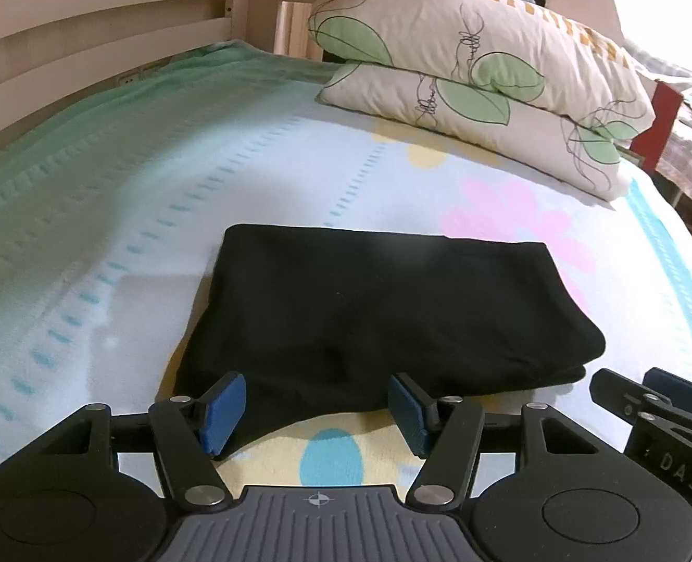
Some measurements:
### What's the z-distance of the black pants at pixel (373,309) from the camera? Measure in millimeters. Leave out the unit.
290

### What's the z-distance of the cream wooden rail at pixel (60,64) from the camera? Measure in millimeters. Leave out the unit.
451

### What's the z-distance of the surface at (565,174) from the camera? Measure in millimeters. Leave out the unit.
609

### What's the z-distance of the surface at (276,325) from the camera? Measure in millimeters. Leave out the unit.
265

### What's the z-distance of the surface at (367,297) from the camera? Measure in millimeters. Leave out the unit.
299

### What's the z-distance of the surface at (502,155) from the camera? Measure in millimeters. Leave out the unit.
645

